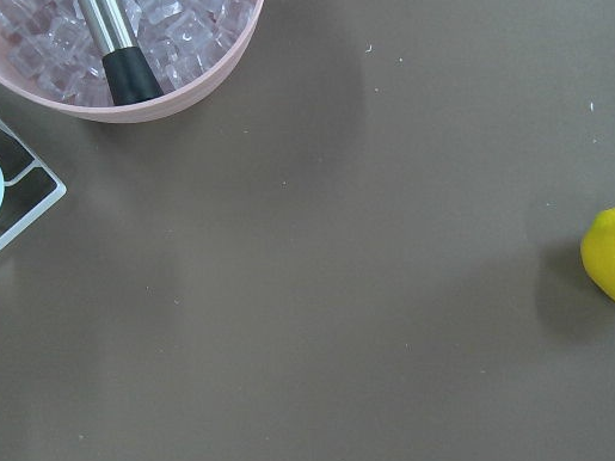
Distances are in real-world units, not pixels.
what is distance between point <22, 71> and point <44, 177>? Straight line: 7.7cm.
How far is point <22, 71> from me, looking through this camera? 36.4cm, roughly.
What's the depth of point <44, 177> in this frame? That's 40.2cm.
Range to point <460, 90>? Maybe 43.6cm.
